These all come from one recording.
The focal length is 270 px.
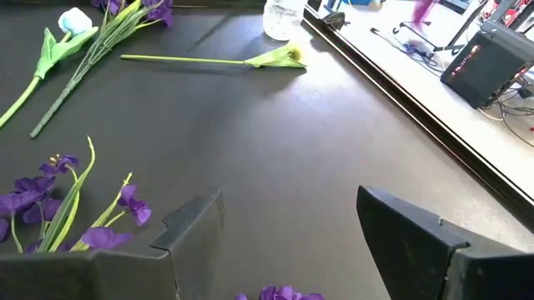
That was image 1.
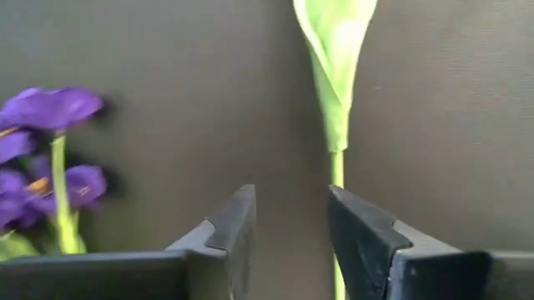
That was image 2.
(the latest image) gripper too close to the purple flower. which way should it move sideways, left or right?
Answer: right
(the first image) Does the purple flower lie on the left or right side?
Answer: left
